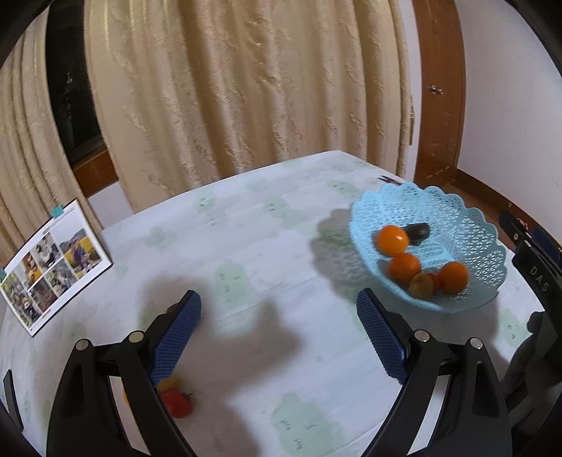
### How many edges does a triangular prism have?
A triangular prism has nine edges.

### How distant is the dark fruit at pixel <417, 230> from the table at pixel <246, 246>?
About 238 mm

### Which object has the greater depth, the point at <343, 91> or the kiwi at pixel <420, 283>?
The point at <343, 91>

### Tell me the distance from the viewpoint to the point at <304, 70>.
About 604 mm

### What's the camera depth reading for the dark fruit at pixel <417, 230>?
About 240 mm

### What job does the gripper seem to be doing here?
It seems to be picking up fruit-like items from the table and collecting them in the basket.

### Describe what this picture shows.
Black gripper fingers reach over a table with a pale patterned cloth, where a light blue basket holds several round fruit-like items and a few more lie near the fingers, with beige curtains and a wooden door behind.

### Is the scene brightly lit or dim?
The scene is brightly lit, with soft shadows falling on the tabletop.

